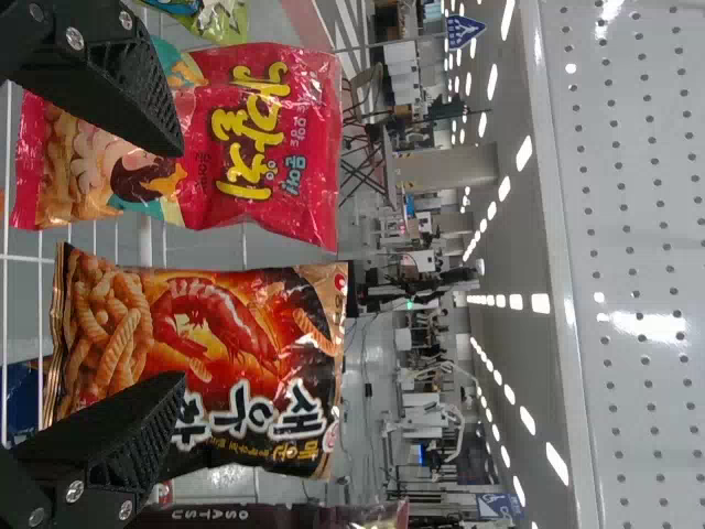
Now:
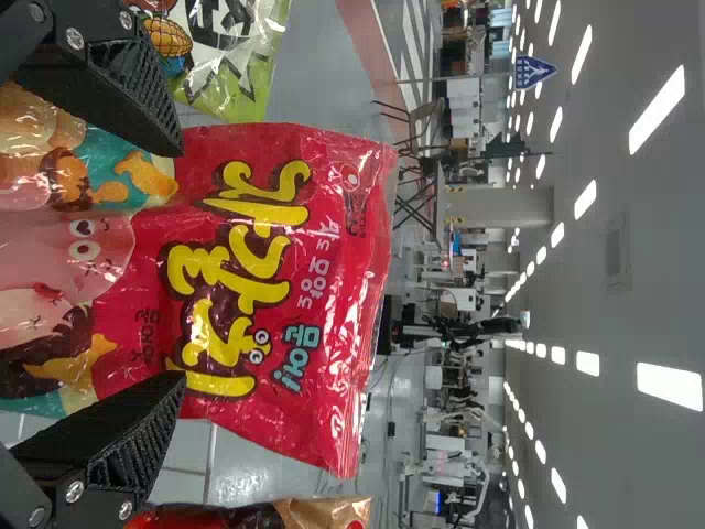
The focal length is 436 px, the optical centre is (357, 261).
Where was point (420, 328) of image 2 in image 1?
[384, 288]
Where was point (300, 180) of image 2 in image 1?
[281, 72]
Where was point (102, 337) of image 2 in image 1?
[180, 166]
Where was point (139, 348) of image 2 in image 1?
[199, 178]
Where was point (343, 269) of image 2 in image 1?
[314, 123]
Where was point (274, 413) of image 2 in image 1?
[284, 209]
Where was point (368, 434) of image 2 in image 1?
[347, 395]
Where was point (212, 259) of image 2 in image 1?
[237, 119]
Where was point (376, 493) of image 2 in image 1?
[361, 451]
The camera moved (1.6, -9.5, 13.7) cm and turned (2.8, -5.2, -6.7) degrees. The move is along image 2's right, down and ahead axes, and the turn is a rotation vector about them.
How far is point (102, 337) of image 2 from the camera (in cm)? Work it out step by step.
Same point in image 1: (180, 166)
Lens distortion: small
Without the rotation = (180, 166) rotated by (-2.8, 5.2, 6.7) degrees = (236, 174)
Parallax in y = 174 - 337 = -163 px
Pixels from centre = 174 - 261 = -87 px
Depth = (focal length · move down - pixels from centre · move ahead) / parallax = (436 · (-9.5) - (-87) · 13.7) / (-163) = (-4142 - (-1191.9)) / (-163) = -2950.1 / (-163) = 18.1 cm
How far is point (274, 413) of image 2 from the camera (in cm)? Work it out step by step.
Same point in image 1: (284, 209)
Lens distortion: small
Without the rotation = (284, 209) rotated by (-2.8, 5.2, 6.7) degrees = (330, 225)
Parallax in y = 225 - 413 = -188 px
Pixels from centre = 225 - 261 = -36 px
Depth = (focal length · move down - pixels from centre · move ahead) / parallax = (436 · (-9.5) - (-36) · 13.7) / (-188) = (-4142 - (-493.2)) / (-188) = -3648.8 / (-188) = 19.4 cm
